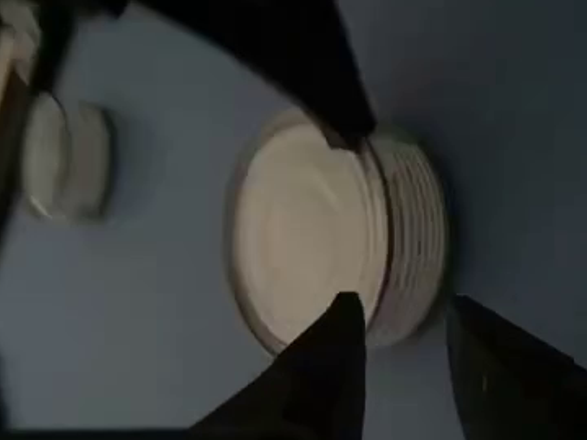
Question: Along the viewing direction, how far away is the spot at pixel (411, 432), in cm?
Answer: Estimated at 17.4 cm.

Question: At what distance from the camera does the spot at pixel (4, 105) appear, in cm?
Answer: It's roughly 52.1 cm from the lens.

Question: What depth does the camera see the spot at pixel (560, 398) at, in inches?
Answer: That's 2.3 in.

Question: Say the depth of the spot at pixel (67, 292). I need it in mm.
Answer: 422 mm or so.

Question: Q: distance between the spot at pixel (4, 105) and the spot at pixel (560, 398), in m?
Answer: About 0.561 m.

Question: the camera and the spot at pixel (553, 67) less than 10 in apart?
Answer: Yes

